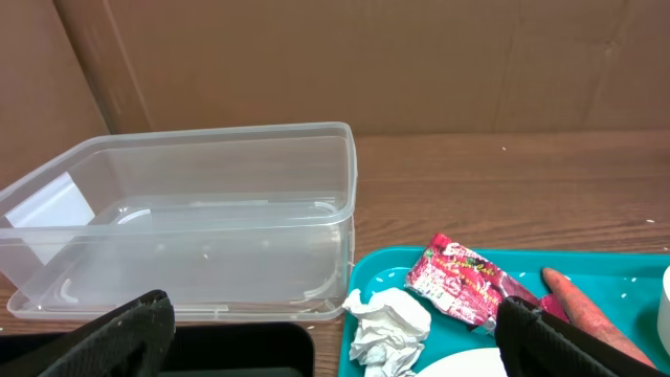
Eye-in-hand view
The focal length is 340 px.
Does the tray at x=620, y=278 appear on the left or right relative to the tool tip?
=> right
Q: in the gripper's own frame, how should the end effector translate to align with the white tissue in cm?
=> right 4.3, then down 12.0
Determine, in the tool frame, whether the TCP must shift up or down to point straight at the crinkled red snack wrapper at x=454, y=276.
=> down
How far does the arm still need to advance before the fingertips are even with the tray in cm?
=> 16.6
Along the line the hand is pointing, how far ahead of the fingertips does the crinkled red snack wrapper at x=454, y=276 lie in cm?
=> 15.8
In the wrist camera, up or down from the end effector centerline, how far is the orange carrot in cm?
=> down 12.2
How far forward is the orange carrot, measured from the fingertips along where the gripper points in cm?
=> 11.1
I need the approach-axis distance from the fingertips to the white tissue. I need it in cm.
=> 10.9
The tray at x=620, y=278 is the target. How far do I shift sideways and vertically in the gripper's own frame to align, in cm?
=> right 25.6, then down 13.2
